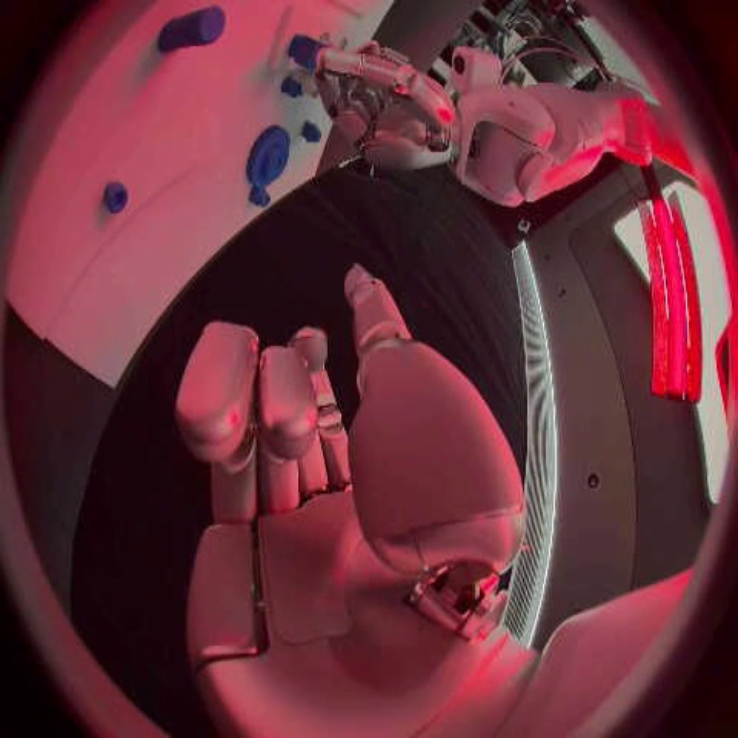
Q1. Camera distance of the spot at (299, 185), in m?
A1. approx. 0.283 m

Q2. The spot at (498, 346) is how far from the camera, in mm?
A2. approx. 1204 mm

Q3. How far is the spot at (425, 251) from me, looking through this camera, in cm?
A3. approx. 100.7 cm

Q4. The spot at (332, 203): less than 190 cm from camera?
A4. yes

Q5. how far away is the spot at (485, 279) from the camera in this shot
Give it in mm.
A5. approx. 1341 mm

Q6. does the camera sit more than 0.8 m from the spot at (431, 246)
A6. yes

